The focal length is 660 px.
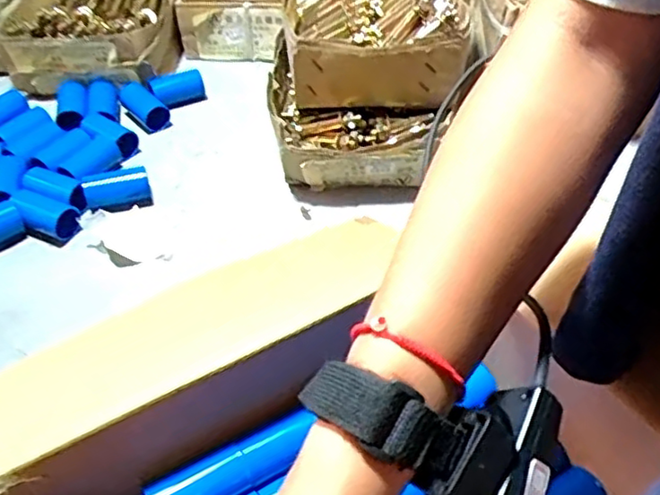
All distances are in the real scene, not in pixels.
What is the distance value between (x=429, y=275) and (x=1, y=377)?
0.870 ft

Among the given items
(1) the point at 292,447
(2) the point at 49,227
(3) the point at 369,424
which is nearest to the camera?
(3) the point at 369,424

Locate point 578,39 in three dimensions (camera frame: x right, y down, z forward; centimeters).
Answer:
(9.7, -8.1, 25.5)

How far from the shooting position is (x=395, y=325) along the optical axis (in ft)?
0.79

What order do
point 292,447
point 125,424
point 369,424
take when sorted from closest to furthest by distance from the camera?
point 369,424 < point 125,424 < point 292,447

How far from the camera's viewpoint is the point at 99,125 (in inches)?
24.10

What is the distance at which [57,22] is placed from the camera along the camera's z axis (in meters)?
0.67

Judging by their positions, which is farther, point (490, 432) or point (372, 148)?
point (372, 148)

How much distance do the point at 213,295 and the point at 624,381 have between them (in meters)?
0.24

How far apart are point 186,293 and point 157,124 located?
293 mm

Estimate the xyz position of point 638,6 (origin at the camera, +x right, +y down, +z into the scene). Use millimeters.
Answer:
(116, -90, 246)

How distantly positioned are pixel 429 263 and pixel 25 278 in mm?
376

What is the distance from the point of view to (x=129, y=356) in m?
0.41

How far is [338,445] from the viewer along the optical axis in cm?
23.3

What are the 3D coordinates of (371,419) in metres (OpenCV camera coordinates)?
(0.014, 0.059, 0.227)

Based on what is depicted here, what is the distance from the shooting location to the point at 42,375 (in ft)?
1.26

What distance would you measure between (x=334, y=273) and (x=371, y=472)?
0.24 m

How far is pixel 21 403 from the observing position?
385 millimetres

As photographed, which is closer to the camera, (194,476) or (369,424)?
(369,424)

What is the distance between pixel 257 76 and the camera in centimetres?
74.0

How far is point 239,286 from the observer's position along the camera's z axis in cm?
42.9

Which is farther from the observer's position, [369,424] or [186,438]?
[186,438]

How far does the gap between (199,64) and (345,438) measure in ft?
1.88
